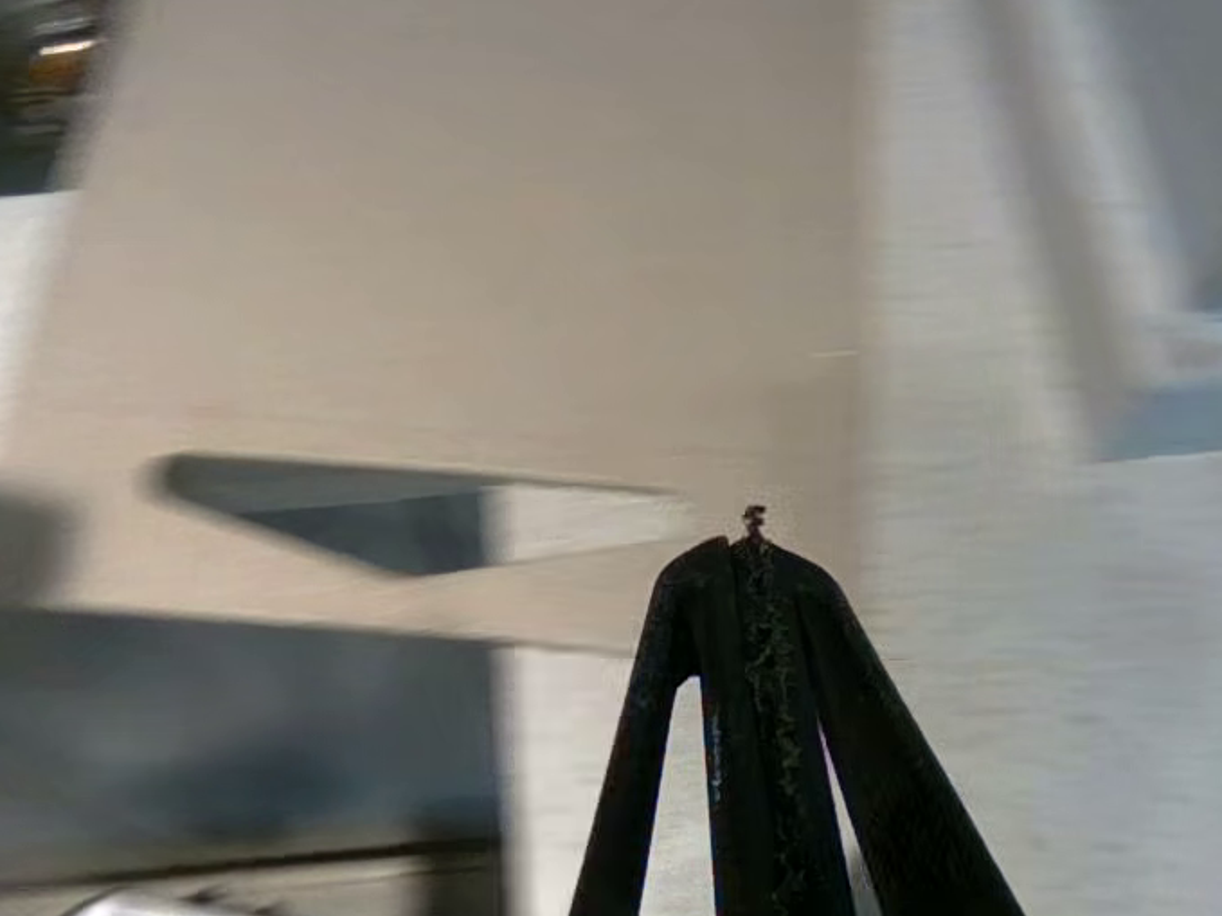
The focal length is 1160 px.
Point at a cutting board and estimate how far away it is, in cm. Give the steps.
Pixel: (465, 240)
Opposite edges: (44, 308), (859, 308)
Span in the image = 859 - 44 = 815 px
Physical span ≈ 25.0 cm
Distance from the camera = focal length × physical span / span in the image = 1160 × 25.0 / 815 = 35.6 cm
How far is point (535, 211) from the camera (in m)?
0.365
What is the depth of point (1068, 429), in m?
0.341
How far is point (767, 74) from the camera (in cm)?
38.3
